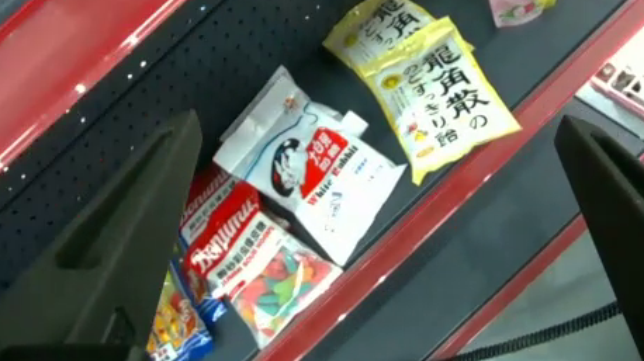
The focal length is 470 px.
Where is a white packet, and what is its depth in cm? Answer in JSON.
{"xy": [293, 149], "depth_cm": 57.3}
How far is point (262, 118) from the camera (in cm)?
59.9
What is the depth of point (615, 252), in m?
0.106
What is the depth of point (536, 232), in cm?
83.9
